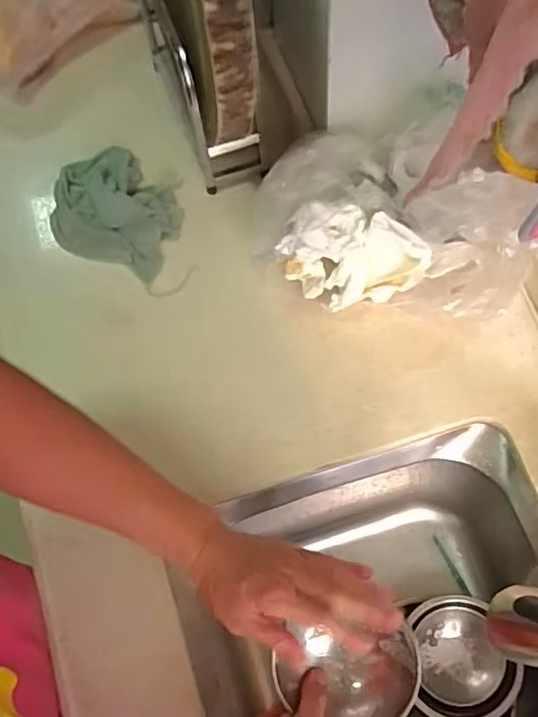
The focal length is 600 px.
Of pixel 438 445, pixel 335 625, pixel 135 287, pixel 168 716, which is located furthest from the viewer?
pixel 135 287

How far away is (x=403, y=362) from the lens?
674 mm

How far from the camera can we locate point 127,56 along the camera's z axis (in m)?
0.897

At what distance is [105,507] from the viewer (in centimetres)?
46.5

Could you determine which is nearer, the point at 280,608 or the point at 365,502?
the point at 280,608

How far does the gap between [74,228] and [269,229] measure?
0.790 feet

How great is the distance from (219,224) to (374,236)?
0.622 ft

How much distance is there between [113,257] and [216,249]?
123 mm

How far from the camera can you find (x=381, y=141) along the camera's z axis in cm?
73.5

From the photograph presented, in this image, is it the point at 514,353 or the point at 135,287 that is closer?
the point at 514,353

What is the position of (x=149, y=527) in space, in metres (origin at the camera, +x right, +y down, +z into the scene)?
(-0.093, 0.139, 0.475)

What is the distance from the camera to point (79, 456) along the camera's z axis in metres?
0.457

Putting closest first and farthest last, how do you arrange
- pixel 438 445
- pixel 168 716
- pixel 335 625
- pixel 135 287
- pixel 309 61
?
pixel 335 625
pixel 168 716
pixel 438 445
pixel 135 287
pixel 309 61

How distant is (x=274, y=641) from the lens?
18.16 inches

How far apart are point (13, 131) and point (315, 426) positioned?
22.31 inches

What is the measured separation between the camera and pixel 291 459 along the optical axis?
0.635 metres

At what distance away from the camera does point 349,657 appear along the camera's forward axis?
492 mm

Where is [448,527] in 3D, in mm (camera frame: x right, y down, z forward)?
(244, 235, 765)

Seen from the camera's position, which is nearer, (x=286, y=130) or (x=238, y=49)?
(x=238, y=49)

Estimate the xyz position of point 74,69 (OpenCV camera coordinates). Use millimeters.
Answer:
(-239, -349, 898)

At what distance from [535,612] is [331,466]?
0.338 meters

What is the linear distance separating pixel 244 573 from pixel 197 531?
1.98 inches

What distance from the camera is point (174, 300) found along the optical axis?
743 millimetres
